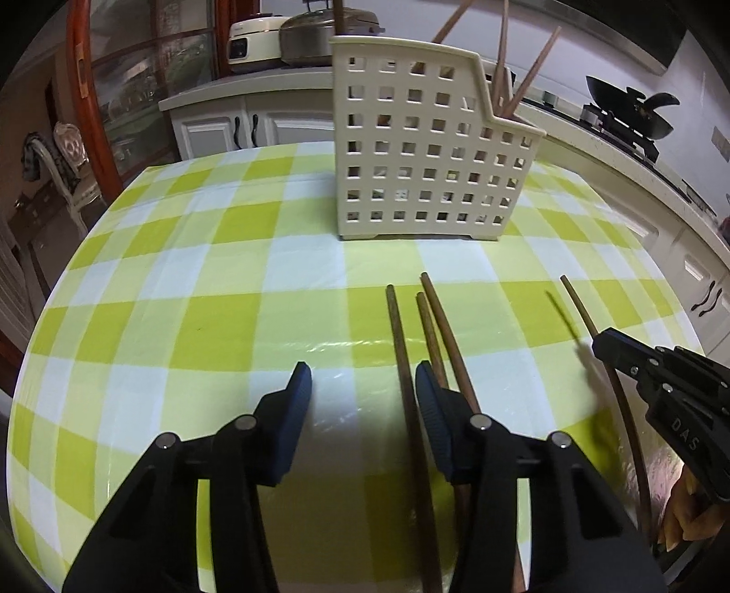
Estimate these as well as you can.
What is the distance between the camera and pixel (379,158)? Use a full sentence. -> Measured from the camera, pixel (379,158) is 161 millimeters away.
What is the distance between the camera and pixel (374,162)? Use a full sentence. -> Measured from the camera, pixel (374,162) is 164 millimeters away.
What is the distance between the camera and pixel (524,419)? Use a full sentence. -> Measured from the camera, pixel (524,419) is 129 millimeters away.
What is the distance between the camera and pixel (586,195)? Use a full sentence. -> Measured from the camera, pixel (586,195) is 335 millimeters away.
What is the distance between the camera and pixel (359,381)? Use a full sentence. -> Measured from the camera, pixel (359,381) is 145 millimeters away.
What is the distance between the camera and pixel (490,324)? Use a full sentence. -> Measured from the camera, pixel (490,324) is 170 millimeters away.
